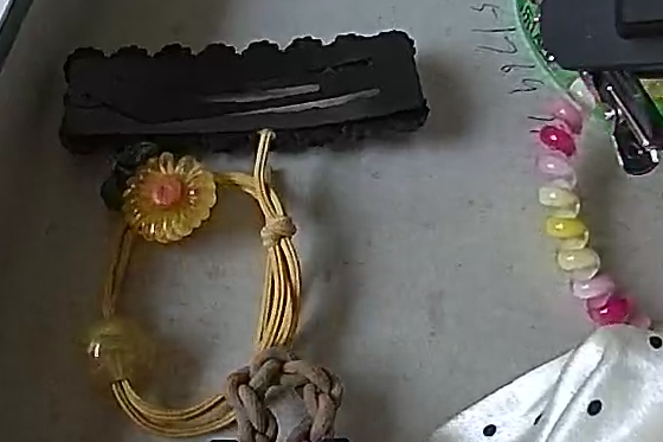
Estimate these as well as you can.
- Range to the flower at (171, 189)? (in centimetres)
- 14.4 centimetres
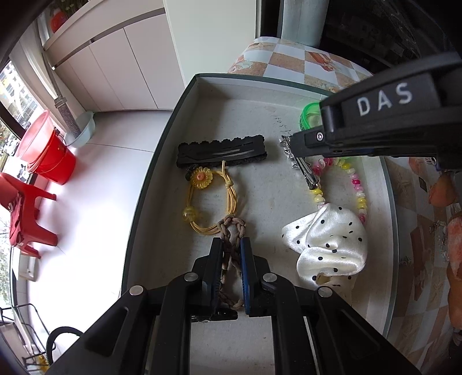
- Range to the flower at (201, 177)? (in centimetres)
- 14.2 centimetres
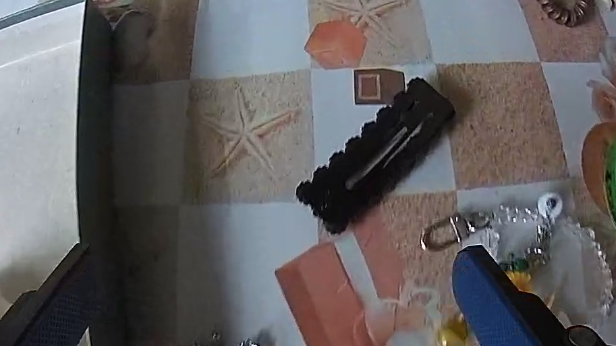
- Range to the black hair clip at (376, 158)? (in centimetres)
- 17.6 centimetres
